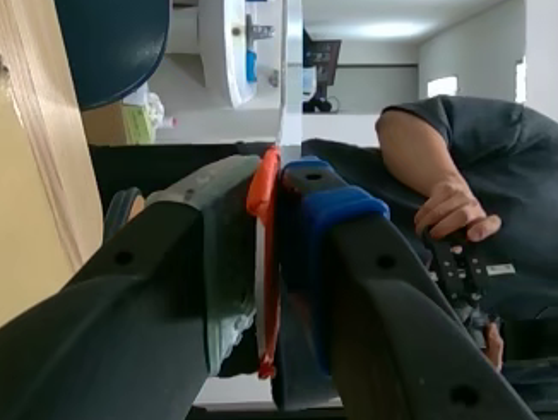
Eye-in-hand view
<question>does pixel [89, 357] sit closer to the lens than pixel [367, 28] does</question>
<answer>Yes</answer>
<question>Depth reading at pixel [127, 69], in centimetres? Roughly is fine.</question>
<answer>59</answer>
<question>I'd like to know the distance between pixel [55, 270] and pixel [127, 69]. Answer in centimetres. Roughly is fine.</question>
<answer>41</answer>
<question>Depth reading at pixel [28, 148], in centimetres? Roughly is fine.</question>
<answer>19</answer>
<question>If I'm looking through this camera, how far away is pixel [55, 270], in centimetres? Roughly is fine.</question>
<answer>21</answer>
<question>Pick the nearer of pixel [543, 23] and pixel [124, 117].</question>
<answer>pixel [124, 117]</answer>
